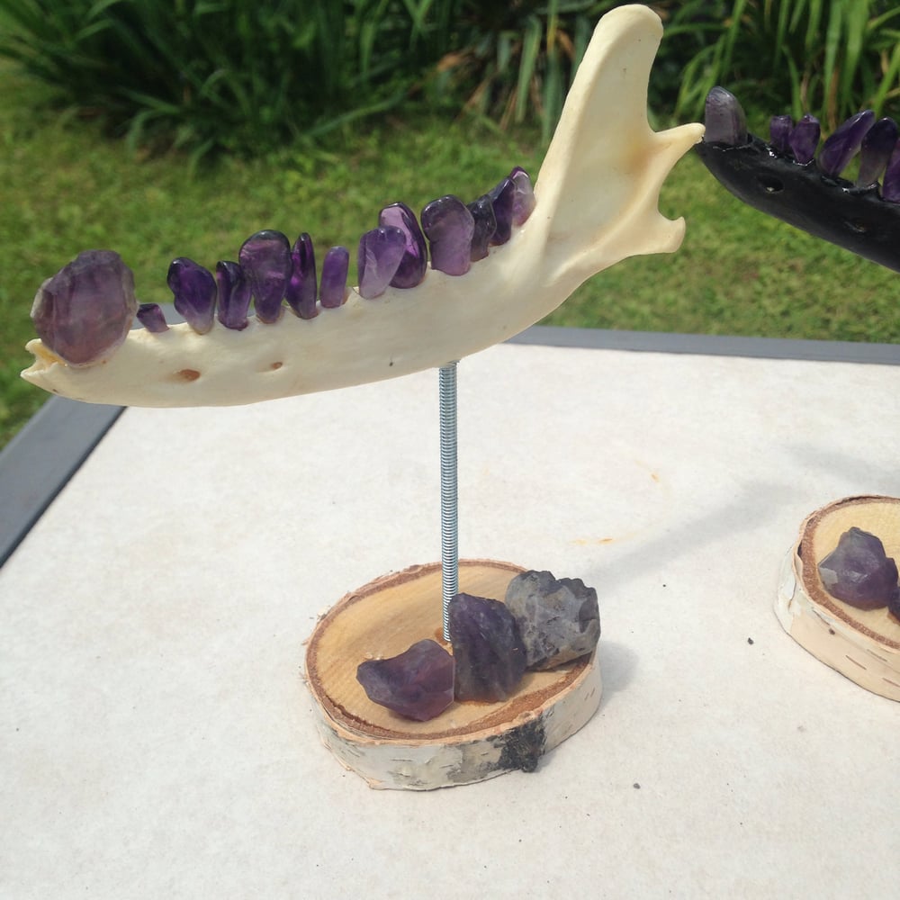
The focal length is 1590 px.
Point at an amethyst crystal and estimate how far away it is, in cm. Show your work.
Position in the image: (85, 308)
Edge pixels: (58, 355), (117, 253)
Size in the image = √((117 - 58)² + (355 - 253)²) = 118 px
True size ≈ 2.1 cm
Distance from the camera = focal length · true size / size in the image = 1590 · 2.1 / 118 = 28.3 cm
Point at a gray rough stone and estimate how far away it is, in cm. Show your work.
Position in the image: (553, 617)
Edge pixels: (524, 572), (579, 656)
Size in the image = √((579 - 524)² + (656 - 572)²) = 100 px
True size ≈ 2.2 cm
Distance from the camera = focal length · true size / size in the image = 1590 · 2.2 / 100 = 35.0 cm
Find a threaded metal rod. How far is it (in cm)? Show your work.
Position in the image: (450, 490)
Edge pixels: (447, 638), (450, 363)
Size in the image = √((450 - 447)² + (638 - 363)²) = 275 px
True size ≈ 6.0 cm
Distance from the camera = focal length · true size / size in the image = 1590 · 6.0 / 275 = 34.7 cm
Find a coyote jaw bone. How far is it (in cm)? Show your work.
Position in the image: (444, 308)
Edge pixels: (82, 400), (697, 130)
Size in the image = √((697 - 82)² + (400 - 130)²) = 672 px
True size ≈ 13.2 cm
Distance from the camera = focal length · true size / size in the image = 1590 · 13.2 / 672 = 31.2 cm
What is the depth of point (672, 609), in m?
0.403
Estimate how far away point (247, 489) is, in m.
0.454
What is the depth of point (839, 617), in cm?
37.0
